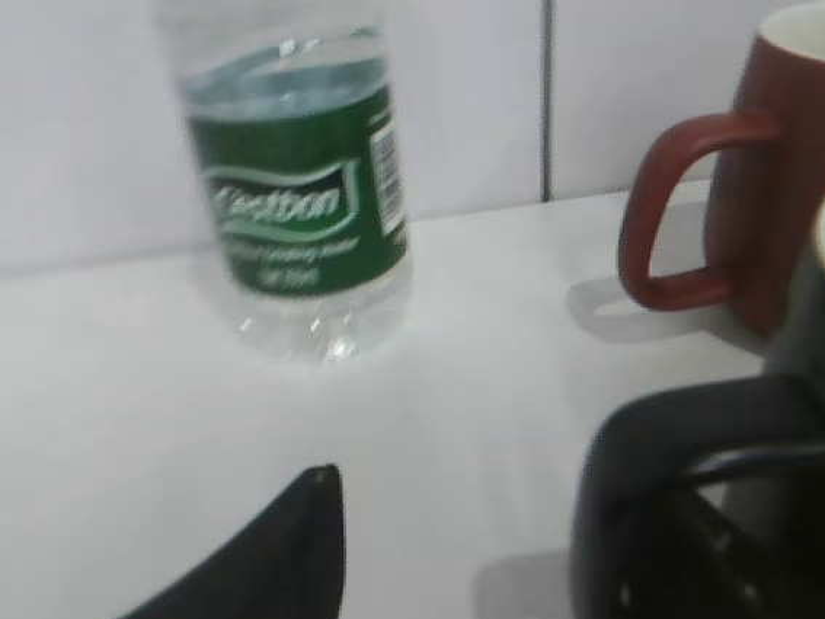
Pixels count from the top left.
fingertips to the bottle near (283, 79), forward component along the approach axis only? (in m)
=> 0.08 meters.
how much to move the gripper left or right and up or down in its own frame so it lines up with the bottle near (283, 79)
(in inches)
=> Left 2 inches, up 3 inches.
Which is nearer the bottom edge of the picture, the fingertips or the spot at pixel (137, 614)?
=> The spot at pixel (137, 614).
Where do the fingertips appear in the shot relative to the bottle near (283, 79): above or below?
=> Below.
